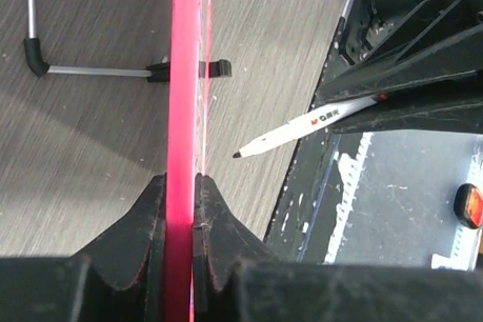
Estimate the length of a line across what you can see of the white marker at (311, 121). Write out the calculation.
Physical span ≈ 7.2 cm
Edge pixels: (234, 157), (363, 98)
Apparent span = √((363 − 234)² + (157 − 98)²) = 142 px
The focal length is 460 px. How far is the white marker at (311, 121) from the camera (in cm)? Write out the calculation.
Depth = focal length × physical span / apparent span = 460 × 7.2 / 142 = 23.3 cm
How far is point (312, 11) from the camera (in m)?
0.506
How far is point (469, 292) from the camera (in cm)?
3.5
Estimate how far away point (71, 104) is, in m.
0.327
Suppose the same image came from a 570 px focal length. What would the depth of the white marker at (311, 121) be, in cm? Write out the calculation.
Depth = focal length × physical span / apparent span = 570 × 7.2 / 142 = 28.9 cm
